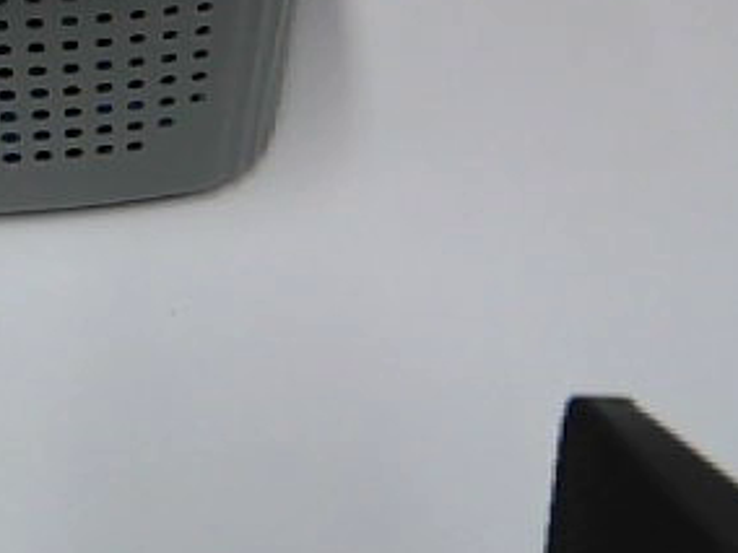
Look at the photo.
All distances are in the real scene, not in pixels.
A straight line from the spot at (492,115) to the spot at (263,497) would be 19.1 cm long.
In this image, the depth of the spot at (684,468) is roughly 10.8 cm.
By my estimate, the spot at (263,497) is 39.7 cm from the camera.
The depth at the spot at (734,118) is 52.9 cm.
